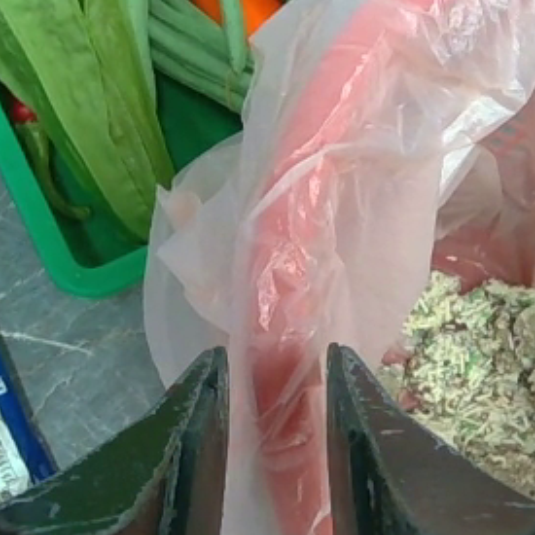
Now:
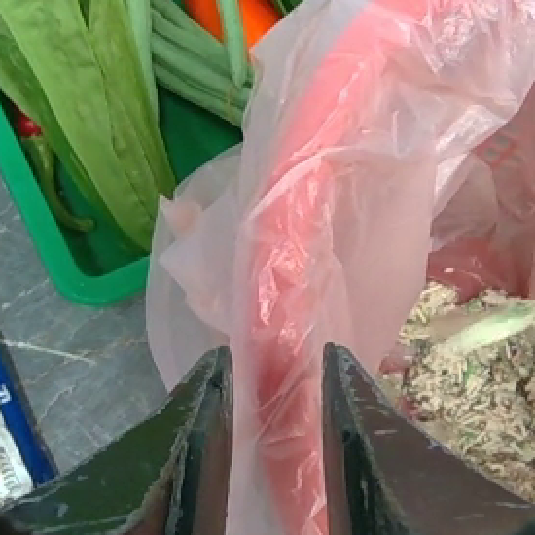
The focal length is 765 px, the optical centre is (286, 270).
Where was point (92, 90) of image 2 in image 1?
[87, 76]
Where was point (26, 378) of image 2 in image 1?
[22, 369]
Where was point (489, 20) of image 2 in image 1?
[498, 8]
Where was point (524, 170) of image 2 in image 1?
[530, 159]
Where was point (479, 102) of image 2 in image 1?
[487, 93]
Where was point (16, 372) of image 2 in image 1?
[12, 363]
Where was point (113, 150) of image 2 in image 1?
[110, 138]
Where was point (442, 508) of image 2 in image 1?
on the gripper
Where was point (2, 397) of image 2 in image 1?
out of view
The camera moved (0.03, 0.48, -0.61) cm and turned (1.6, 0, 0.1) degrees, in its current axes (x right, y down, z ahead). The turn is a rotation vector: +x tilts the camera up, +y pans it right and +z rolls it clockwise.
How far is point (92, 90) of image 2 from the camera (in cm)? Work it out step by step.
Match in image 1: (87, 76)
Lens distortion: small
With the camera's turn undone = (87, 76) rotated by (-1.6, 0, -0.1) degrees = (88, 99)
Disparity in y = 99 - 90 = 9 px, too small to triangulate
Depth ~ 32.9 cm
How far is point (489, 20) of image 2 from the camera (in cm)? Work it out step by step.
Match in image 1: (498, 8)
Lens distortion: small
With the camera's turn undone = (498, 8) rotated by (-1.6, 0, -0.1) degrees = (496, 31)
Disparity in y = 31 - 20 = 11 px
Pixels from centre = 31 - 270 = -239 px
Depth = (focal length * move down - pixels from centre * move ahead) / disparity = (765 * 0.48 - (-239) * (-0.61)) / 11 = (367.2 - 145.79) / 11 = 221.41 / 11 = 20.1 cm
